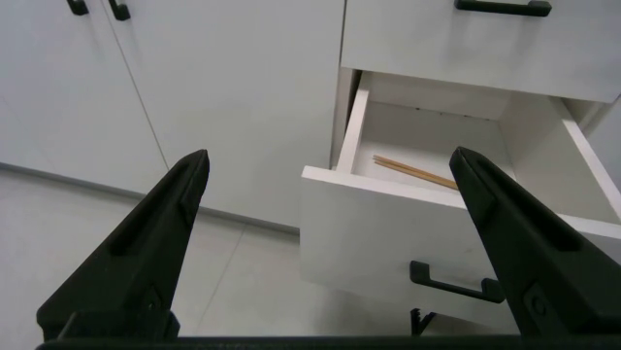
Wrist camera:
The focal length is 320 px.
Checking: how far is the surface at x=311, y=217 from my camera right now, in centimetres? Leave out the unit.

35.2

Give me the range from the camera to the surface at x=197, y=135. (in centimetres) Leave out the unit.

65.5

What is the depth value of the surface at x=417, y=64, in centimetres? Leave out the unit.

45.9

farther from camera: the surface at x=81, y=73 or the surface at x=585, y=85?

surface at x=81, y=73

What is the distance between the camera and the surface at x=495, y=44, in centimetres? Leave out the unit.

41.8

For this image, determine the depth of the surface at x=499, y=116. (in centimetres) Leave out the unit.

68.1

